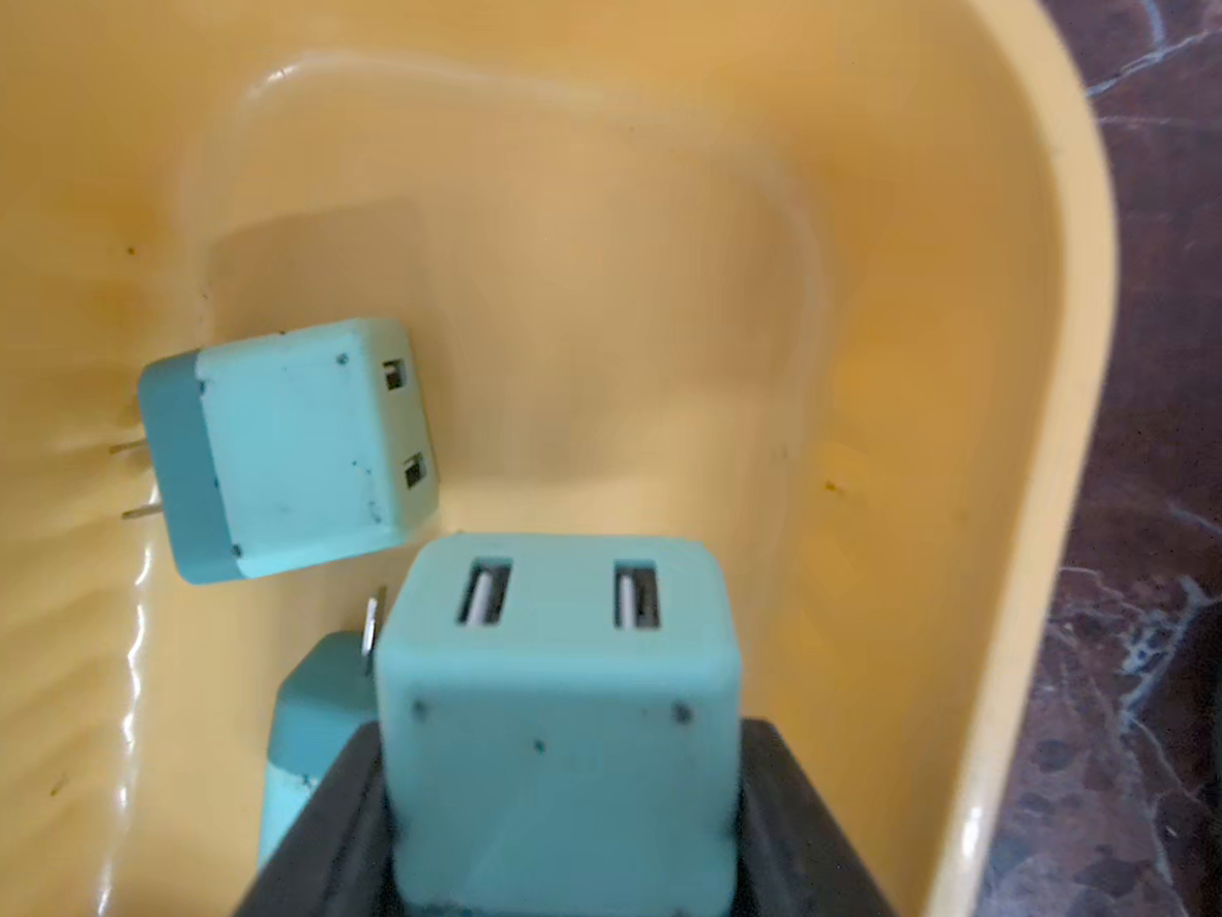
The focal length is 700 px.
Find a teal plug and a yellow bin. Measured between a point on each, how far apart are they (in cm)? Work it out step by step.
Teal plug: pixel (560, 662), depth ≈ 7.3 cm
Yellow bin: pixel (270, 37), depth ≈ 13.5 cm
Difference in the image plane ≈ 10.5 cm
Depth difference = 13.5 - 7.3 = 6.2 cm
Straight-line distance = √(difference in the image plane² + depth difference²) = √(10.5² + 6.2²) = 12.2 cm
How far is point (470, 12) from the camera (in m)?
0.124
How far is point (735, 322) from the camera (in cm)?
14.0
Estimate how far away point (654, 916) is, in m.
0.076
